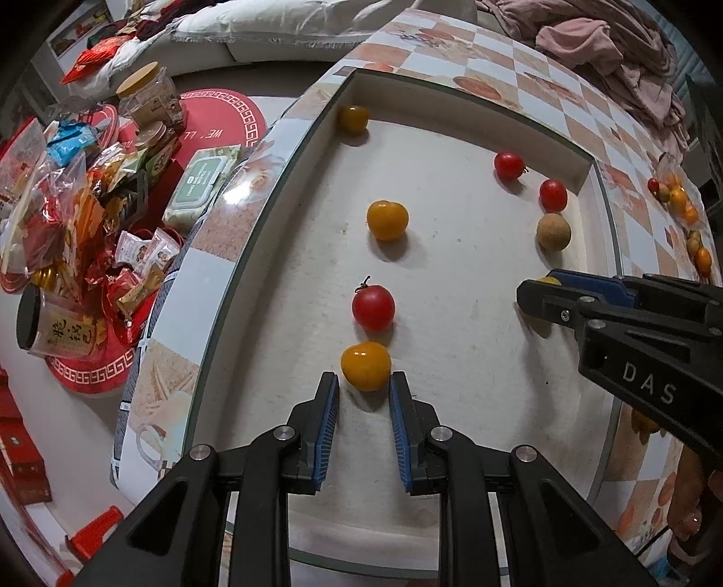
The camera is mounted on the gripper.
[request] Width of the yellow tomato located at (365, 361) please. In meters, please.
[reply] 0.021 m
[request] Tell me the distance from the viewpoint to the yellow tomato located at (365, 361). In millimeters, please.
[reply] 114 mm
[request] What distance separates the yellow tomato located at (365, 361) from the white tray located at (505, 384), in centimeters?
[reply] 7.9 cm
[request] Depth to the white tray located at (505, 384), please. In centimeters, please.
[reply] 13.2 cm
